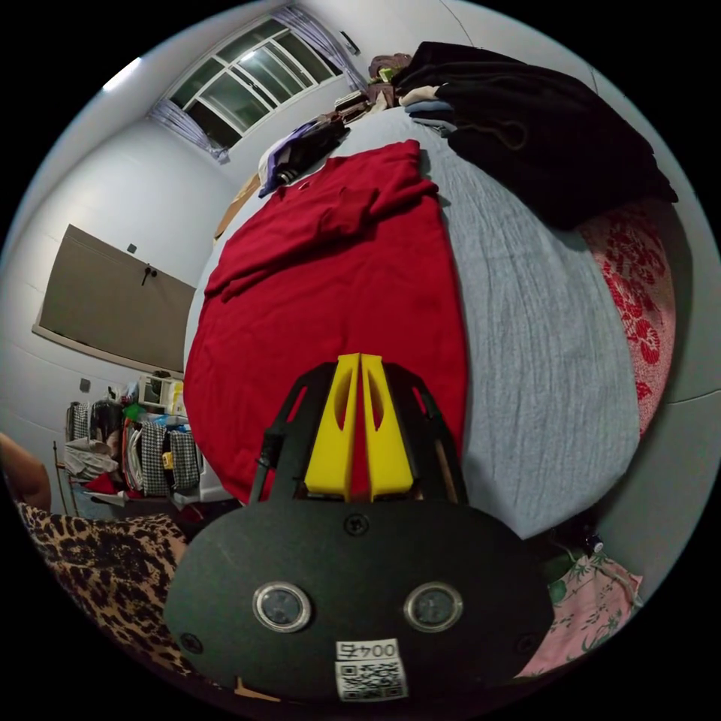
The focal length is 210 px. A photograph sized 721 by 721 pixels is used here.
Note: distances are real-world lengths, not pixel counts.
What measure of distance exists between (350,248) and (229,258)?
345mm

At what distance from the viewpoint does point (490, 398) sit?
0.484 ft

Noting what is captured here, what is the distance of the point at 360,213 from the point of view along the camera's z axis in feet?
0.739

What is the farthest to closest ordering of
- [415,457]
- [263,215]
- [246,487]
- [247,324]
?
[263,215], [247,324], [246,487], [415,457]

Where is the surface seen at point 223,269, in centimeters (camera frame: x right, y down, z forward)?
(-32.3, -22.3, 39.5)

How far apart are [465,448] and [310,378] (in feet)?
0.433

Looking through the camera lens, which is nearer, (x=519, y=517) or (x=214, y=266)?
(x=519, y=517)

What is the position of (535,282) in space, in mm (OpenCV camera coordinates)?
(162, -78, 145)

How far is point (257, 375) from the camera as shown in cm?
26.8

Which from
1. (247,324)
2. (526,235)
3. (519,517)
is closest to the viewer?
(519,517)

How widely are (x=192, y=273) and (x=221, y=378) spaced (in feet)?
7.648

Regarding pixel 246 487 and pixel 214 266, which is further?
pixel 214 266

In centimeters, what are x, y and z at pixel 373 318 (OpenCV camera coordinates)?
(1.1, -4.7, 20.4)

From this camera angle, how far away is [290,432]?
7.4cm

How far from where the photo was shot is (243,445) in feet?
0.824

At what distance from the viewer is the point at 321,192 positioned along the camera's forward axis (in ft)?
1.049

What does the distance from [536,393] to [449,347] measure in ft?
0.272

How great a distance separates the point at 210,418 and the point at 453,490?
39.1 centimetres

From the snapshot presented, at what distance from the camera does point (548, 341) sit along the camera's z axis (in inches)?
5.21

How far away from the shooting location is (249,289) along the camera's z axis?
1.118 feet

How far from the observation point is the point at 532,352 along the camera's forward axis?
138 mm

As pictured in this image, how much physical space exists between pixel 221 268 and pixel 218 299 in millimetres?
81

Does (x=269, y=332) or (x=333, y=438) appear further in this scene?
(x=269, y=332)
